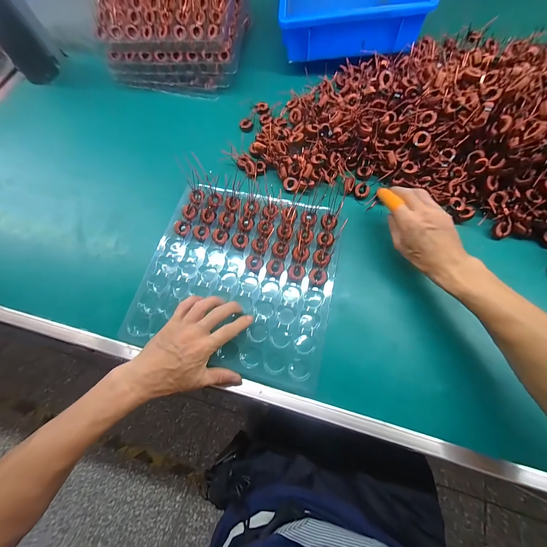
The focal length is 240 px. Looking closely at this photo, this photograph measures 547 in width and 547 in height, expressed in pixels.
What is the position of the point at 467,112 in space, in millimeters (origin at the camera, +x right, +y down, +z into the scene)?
(303, -251, 379)

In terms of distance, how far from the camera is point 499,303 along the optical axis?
0.927 feet

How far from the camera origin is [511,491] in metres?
0.796

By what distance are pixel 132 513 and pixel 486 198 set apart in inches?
52.39

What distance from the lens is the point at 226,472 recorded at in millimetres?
434

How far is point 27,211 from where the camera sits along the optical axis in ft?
1.489

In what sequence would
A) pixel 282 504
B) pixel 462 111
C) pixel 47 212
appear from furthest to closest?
pixel 47 212
pixel 462 111
pixel 282 504

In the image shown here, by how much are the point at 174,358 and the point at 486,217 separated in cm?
52.3

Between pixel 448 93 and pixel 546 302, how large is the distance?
371mm

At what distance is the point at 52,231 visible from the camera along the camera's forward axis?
17.12 inches

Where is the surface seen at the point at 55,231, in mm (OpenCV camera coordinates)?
(-389, -75, 433)

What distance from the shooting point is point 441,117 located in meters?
0.399

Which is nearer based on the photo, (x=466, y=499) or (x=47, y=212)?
(x=47, y=212)

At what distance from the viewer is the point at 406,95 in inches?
15.93

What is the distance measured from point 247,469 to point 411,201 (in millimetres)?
502

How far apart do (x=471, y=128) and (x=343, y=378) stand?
0.434 metres

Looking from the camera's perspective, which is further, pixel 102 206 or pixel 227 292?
pixel 102 206

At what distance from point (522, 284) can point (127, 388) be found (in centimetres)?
59.7

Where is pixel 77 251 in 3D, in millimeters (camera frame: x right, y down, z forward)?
(-335, -37, 413)

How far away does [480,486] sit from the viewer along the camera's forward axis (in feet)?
2.757

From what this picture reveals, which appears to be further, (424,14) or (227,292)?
(424,14)

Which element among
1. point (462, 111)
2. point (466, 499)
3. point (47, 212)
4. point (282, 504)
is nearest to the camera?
point (282, 504)

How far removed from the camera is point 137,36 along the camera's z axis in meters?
0.495
